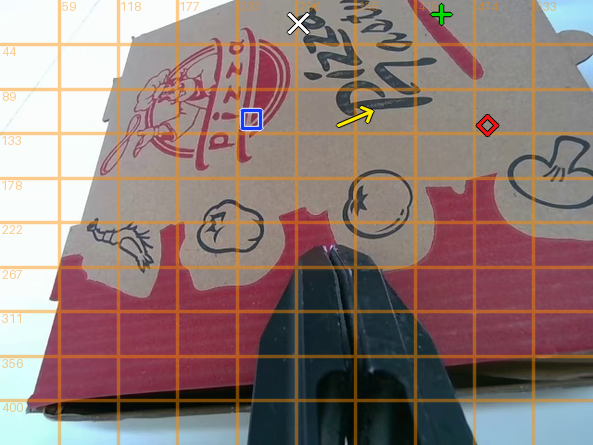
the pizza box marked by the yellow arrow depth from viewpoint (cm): 13
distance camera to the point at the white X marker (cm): 16
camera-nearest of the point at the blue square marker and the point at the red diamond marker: point at the red diamond marker
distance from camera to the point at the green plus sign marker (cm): 14
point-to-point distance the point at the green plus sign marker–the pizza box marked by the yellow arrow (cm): 5
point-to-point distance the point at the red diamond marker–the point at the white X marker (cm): 10
